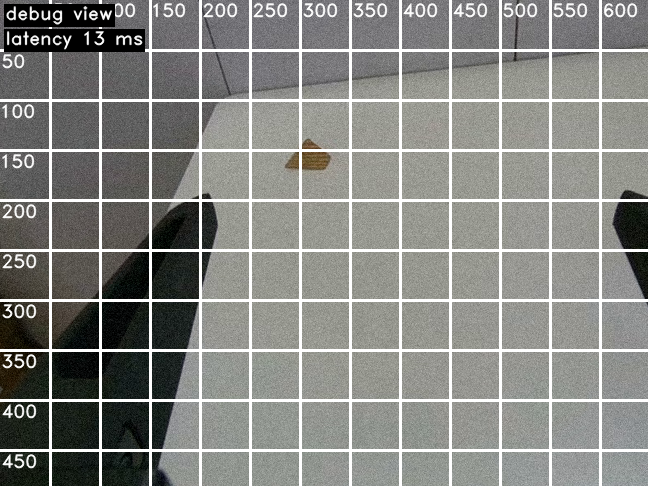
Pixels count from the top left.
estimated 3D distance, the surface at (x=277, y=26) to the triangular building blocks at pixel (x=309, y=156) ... 21 cm.
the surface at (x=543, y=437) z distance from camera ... 32 cm.
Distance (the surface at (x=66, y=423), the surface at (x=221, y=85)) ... 74 cm.
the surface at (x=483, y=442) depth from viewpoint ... 32 cm.
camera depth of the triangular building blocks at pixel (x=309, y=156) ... 60 cm.
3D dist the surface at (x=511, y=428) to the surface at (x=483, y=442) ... 2 cm.
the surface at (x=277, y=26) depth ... 70 cm.
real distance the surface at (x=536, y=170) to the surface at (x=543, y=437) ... 29 cm.
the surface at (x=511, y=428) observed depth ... 32 cm.
